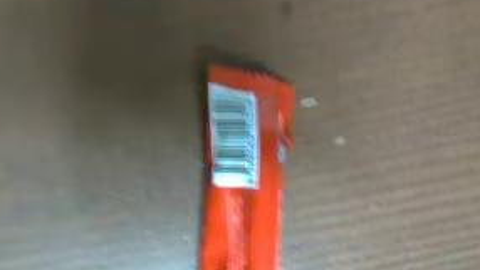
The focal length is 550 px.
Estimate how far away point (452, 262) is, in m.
0.196
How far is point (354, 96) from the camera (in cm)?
19.7
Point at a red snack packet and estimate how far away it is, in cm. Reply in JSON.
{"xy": [249, 98], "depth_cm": 19.2}
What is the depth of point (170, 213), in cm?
19.0
